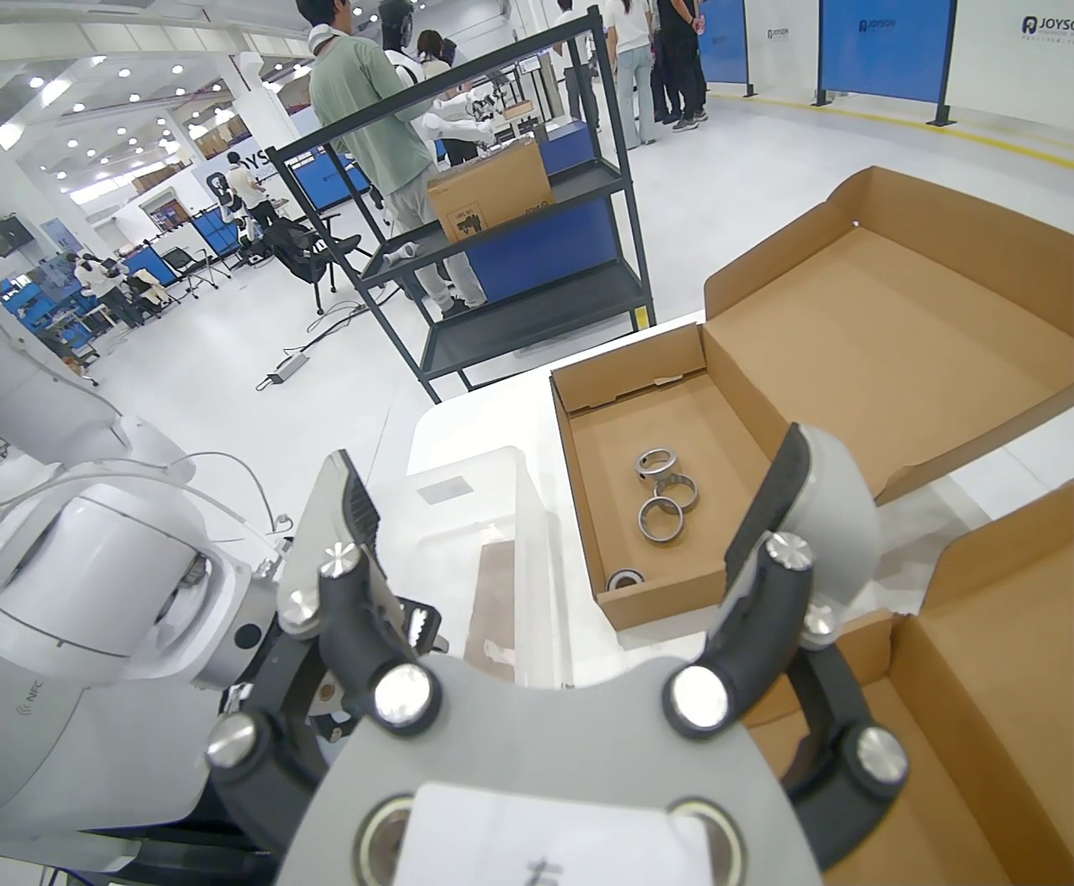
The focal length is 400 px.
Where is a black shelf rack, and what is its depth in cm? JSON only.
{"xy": [572, 303], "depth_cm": 144.5}
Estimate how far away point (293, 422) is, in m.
2.36
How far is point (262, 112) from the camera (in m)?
4.85
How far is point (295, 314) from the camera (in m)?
3.74
